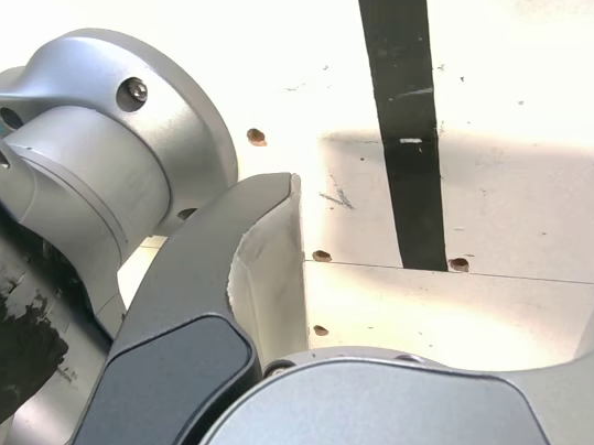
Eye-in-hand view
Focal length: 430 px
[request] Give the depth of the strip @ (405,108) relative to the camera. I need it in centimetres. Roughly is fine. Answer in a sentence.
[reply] The distance between the lens and the strip @ (405,108) is 15 cm.
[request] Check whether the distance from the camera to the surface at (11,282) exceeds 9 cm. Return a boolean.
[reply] True
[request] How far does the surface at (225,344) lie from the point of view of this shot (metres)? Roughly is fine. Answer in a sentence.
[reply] From the lens, the surface at (225,344) is about 0.07 m away.
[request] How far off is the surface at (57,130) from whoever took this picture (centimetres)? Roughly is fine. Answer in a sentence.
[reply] The distance between the lens and the surface at (57,130) is 16 cm.
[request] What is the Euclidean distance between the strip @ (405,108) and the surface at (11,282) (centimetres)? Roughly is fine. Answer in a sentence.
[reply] The distance separating the strip @ (405,108) and the surface at (11,282) is roughly 14 cm.
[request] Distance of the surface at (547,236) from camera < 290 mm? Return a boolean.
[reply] True
